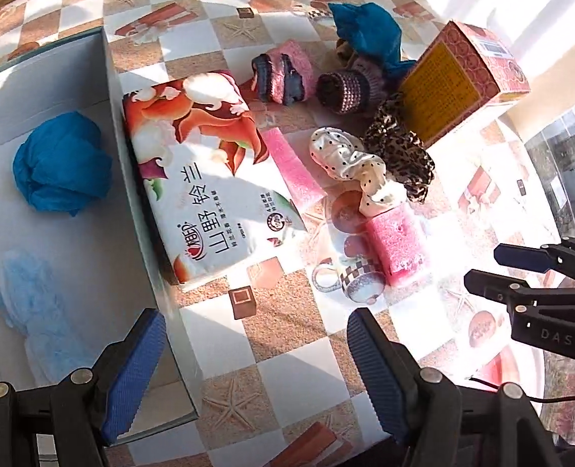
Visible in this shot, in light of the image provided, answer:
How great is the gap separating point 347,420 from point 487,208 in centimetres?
30.1

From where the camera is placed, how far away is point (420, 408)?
6.6 cm

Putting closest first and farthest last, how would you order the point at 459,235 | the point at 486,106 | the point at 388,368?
the point at 388,368 < the point at 486,106 < the point at 459,235

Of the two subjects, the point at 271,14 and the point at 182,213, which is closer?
the point at 182,213

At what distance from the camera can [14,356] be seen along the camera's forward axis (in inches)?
7.01

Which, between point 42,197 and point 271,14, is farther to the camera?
point 271,14

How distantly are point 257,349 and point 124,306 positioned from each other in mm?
114

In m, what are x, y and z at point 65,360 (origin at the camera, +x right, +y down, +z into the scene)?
(-0.155, 0.092, 0.167)

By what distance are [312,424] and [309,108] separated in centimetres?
29.9

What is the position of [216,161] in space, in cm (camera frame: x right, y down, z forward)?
(-4.6, -4.8, 19.8)

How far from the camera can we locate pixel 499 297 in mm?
166

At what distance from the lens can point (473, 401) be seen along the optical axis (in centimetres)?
6.7

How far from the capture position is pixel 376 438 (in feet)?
0.78

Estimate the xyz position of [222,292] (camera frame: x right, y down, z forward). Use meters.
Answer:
(-0.052, 0.048, 0.245)

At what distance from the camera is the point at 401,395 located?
7.0 cm

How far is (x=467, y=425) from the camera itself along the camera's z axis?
6.1 centimetres

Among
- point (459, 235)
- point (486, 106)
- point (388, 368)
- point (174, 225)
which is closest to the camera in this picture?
point (388, 368)

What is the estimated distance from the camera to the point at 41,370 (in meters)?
0.16

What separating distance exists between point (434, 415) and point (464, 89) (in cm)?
25.5

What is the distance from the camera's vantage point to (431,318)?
28.2 cm

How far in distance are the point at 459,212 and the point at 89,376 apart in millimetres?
370

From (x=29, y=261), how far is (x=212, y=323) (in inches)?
6.29

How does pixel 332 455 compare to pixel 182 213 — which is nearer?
pixel 182 213
